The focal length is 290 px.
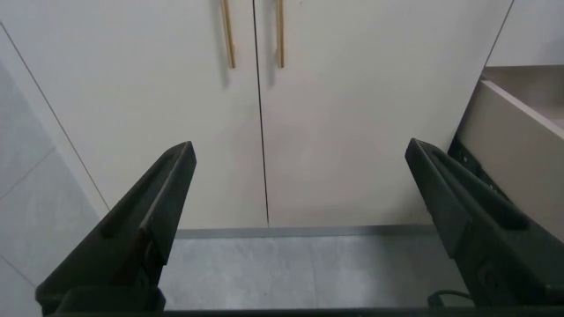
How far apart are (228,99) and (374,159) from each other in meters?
0.34

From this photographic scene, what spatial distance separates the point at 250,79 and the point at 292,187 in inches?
11.31

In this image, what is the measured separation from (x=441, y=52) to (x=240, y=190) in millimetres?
501

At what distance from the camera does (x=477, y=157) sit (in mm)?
569

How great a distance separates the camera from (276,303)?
2.391ft

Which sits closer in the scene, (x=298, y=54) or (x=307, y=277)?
(x=298, y=54)

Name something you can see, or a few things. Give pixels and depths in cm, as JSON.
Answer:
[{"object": "pale cabinet doors", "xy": [263, 114], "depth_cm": 56.3}]

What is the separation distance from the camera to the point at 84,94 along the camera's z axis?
1.733 ft

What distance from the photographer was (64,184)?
633 mm

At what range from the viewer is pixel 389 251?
32.86 inches

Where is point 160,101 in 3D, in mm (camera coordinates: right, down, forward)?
(-224, -115, 539)

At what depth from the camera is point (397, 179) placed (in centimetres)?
68.2

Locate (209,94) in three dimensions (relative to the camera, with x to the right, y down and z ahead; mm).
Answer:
(-131, -126, 533)

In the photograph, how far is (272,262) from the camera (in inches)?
32.13

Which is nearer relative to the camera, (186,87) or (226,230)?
(186,87)

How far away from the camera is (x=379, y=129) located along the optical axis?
592 mm

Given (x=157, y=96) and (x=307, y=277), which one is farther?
(x=307, y=277)

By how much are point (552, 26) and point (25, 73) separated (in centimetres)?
91.3
